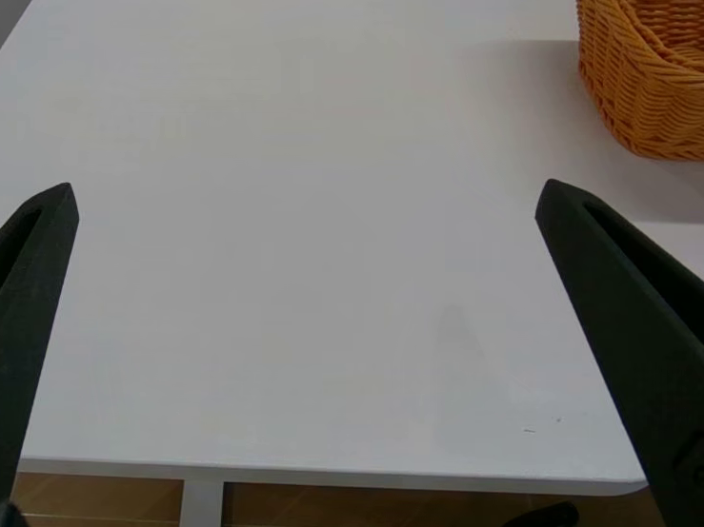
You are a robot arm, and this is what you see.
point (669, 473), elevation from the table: 7 inches.
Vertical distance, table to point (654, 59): 3 inches.
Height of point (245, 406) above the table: 0 inches.
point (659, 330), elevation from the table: 8 inches.
